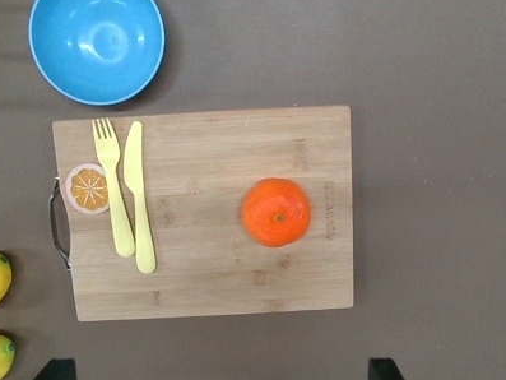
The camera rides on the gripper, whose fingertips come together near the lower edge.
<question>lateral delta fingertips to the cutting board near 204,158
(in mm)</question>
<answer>Maybe 47mm left.</answer>
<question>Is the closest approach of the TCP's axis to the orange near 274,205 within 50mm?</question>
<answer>yes</answer>
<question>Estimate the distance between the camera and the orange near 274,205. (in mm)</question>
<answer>The depth is 505mm.</answer>
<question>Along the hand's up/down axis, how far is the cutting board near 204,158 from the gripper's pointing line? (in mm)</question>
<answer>Move 55mm up.</answer>
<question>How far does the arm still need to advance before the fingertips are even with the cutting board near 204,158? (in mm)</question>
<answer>Approx. 394mm.</answer>
